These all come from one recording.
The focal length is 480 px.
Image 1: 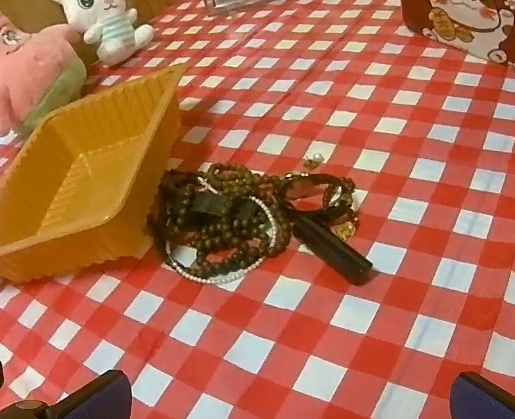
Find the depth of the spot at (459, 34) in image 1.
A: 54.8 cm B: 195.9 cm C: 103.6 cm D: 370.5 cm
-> A
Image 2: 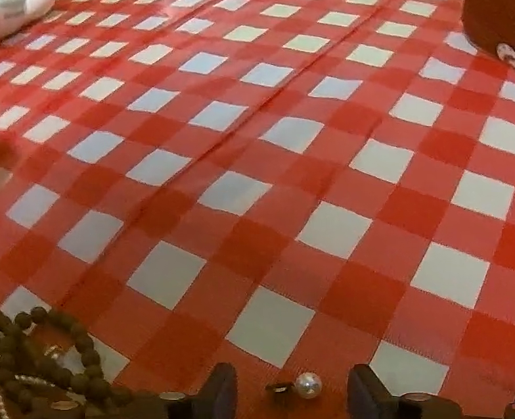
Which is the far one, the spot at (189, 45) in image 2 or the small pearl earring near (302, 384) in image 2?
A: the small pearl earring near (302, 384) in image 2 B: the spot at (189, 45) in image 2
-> B
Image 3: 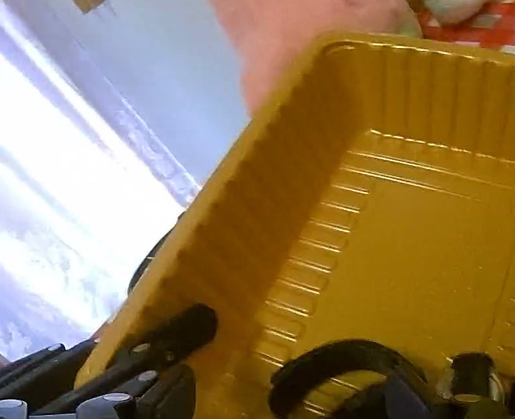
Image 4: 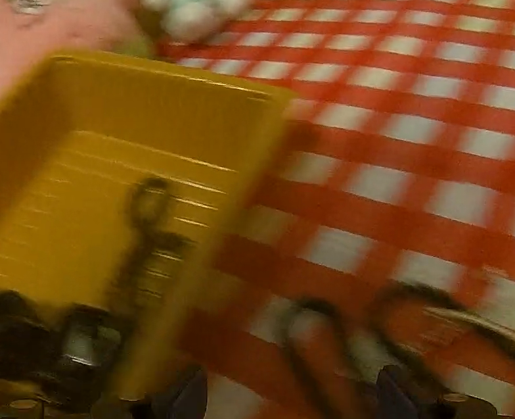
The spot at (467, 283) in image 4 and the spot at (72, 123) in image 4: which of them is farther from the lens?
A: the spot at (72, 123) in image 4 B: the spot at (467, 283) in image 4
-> A
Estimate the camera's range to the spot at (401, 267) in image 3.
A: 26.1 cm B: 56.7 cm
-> A
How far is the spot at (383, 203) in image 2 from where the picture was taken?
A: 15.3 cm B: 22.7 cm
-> B
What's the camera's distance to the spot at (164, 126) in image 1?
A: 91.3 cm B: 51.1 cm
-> B
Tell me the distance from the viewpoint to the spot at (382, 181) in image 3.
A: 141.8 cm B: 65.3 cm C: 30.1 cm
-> C
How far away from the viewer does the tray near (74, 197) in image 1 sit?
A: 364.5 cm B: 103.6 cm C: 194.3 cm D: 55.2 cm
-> D
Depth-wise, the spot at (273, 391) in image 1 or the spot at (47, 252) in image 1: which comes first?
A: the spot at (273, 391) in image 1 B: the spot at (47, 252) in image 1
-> A
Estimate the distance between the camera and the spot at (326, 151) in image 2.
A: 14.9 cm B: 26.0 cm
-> B
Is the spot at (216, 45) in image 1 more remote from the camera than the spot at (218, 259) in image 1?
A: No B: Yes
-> B
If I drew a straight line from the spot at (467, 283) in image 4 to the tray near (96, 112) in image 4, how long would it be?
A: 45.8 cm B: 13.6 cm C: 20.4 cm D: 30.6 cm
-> D
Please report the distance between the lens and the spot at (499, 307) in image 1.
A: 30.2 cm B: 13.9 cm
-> A
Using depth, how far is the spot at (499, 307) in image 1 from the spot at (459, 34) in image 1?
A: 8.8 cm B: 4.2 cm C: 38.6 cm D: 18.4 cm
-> C
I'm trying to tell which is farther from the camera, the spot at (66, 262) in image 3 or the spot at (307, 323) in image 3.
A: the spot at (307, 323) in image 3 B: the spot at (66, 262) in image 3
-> B
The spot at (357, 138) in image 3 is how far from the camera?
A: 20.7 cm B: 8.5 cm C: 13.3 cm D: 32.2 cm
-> D
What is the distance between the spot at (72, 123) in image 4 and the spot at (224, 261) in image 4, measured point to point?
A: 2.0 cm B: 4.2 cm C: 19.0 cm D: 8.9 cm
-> C
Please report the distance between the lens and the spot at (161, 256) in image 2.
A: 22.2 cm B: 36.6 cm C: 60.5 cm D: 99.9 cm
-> A
